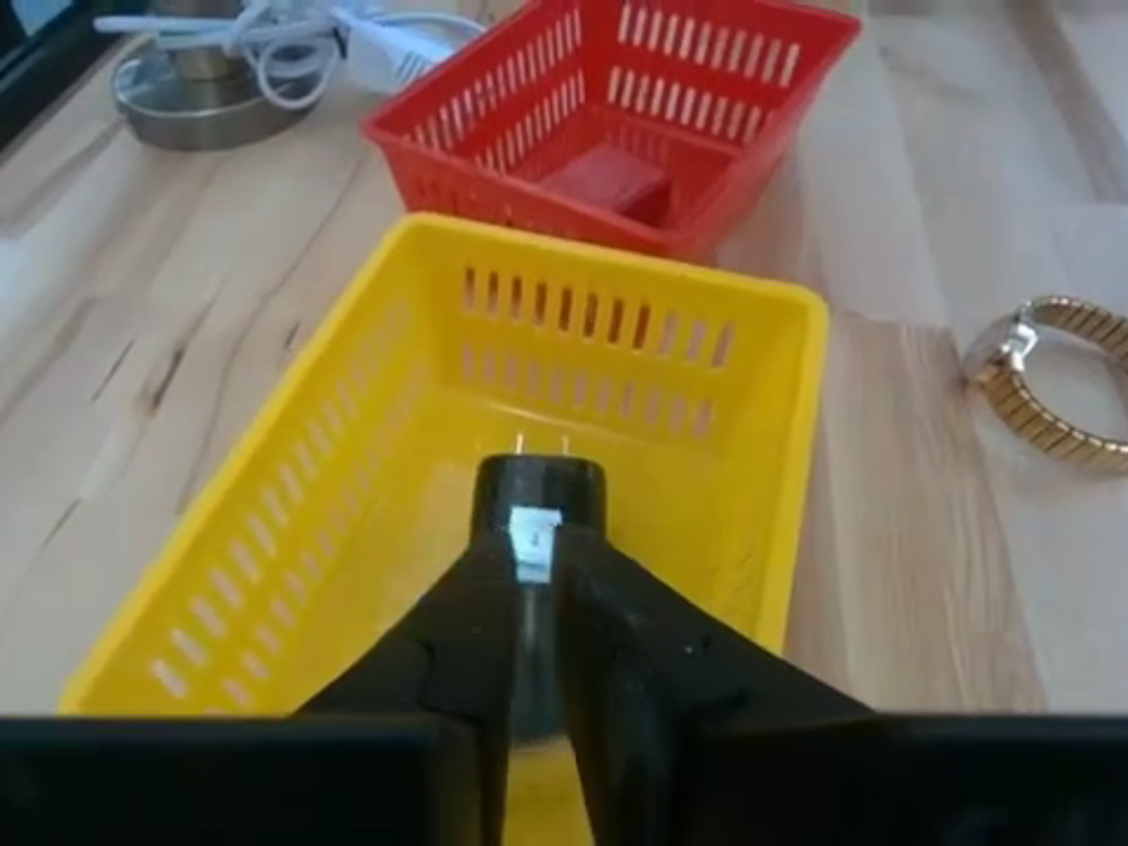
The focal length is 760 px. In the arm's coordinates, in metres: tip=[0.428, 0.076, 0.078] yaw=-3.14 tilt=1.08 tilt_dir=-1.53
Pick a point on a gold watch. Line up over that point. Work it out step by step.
Gold watch: at (1089, 386)
Going straight down, the gripper lands at: (540, 762)
Error right in the image ≈ 0.175 m
Error up in the image ≈ 0.107 m
Image right, in the arm's axes = (cos(yaw), sin(yaw)) = (cos(-3.14), sin(-3.14)) = (-1.000, -0.002)
Image up, in the arm's axes = (-sin(yaw), cos(yaw)) = (0.002, -1.000)
Move = error right * image right + error up * image up = 0.175 * (-1.000, -0.002) + 0.107 * (0.002, -1.000) = (-0.175, -0.107) m
Target = tip + move = (0.428, 0.076) + (-0.175, -0.107) = (0.253, -0.031) m
Distance to move = sqrt((-0.175)^2 + (-0.107)^2) = 0.205 m
Already lined up (within 0.02 m)? 0.205 >= 0.02, so no
